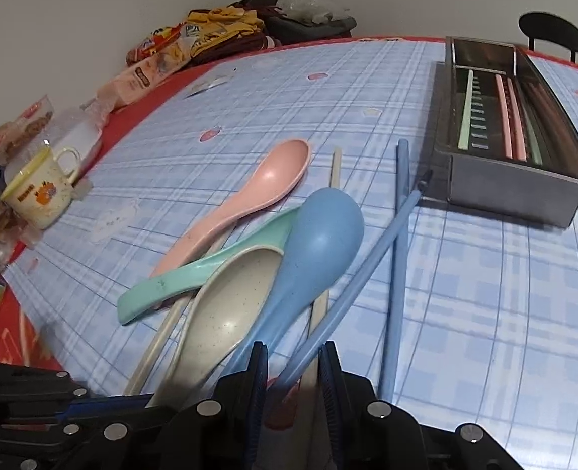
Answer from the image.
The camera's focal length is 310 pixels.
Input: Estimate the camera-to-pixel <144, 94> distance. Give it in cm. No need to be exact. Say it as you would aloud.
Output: sixty-eight centimetres
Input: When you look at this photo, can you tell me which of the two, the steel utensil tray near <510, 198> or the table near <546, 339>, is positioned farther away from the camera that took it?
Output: the steel utensil tray
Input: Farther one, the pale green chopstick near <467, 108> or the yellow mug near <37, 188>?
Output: the yellow mug
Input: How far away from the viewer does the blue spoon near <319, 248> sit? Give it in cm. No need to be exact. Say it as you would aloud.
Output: fourteen centimetres
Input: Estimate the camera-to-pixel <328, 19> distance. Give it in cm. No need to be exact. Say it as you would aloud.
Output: eighty-eight centimetres
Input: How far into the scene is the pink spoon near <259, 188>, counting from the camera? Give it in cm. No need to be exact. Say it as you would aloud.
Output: twenty-one centimetres
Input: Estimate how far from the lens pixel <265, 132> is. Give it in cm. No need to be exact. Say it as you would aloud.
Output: twenty-nine centimetres
